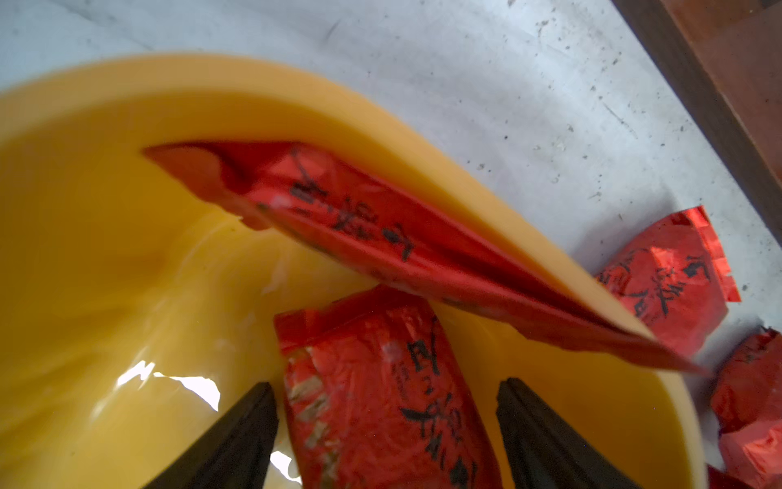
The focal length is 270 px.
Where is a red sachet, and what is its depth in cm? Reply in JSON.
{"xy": [384, 420], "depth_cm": 8.1}
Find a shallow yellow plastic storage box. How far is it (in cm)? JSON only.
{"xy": [145, 289], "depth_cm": 8.3}
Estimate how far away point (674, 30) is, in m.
0.14
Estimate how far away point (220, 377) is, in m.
0.09
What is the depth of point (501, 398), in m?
0.10
